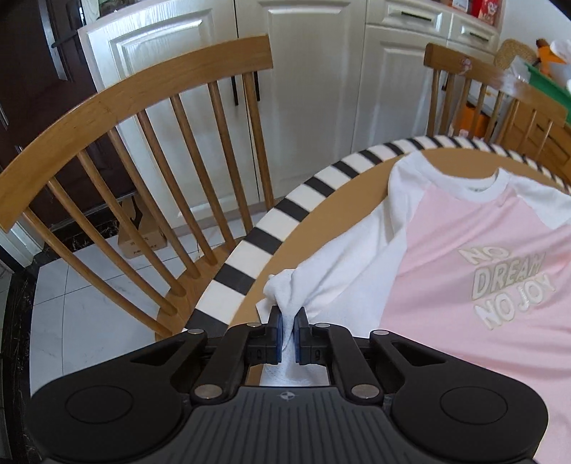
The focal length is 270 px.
[request] Of the spot at pixel x=342, y=98 and the spot at pixel x=208, y=391, which sits deeper in the scene?
[reply] spot at pixel x=342, y=98
[request] For this image, determine the depth of the spot at pixel x=134, y=389. I need it in inches. Leave out the unit.
[reply] 2.0
[request] In three-dimensional space, how far apart are the spot at pixel x=97, y=260 and the spot at pixel x=342, y=98, in inches? Leave out the unit.
[reply] 54.9
